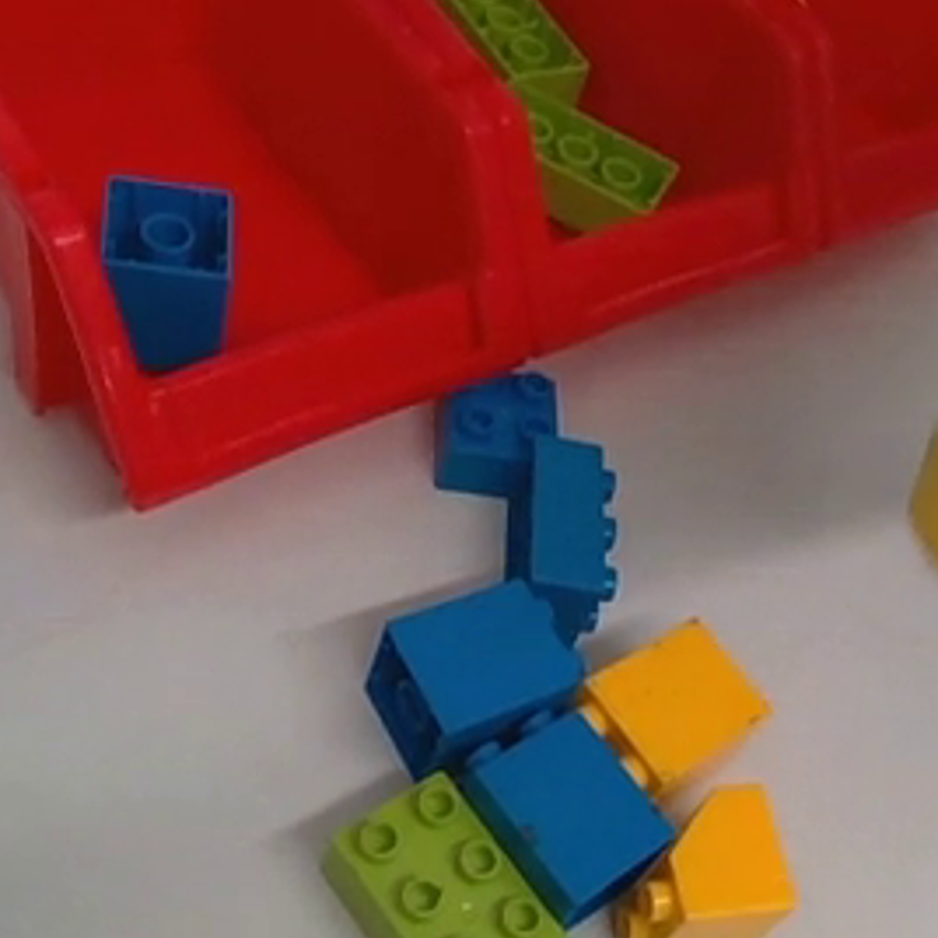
Should a person facing the camera turn right to look at the green lego located at column 610, row 180?
no
Which side edge, left or right, would the green lego located at column 610, row 180 leave the frame through if it took the shortest horizontal path out?
right
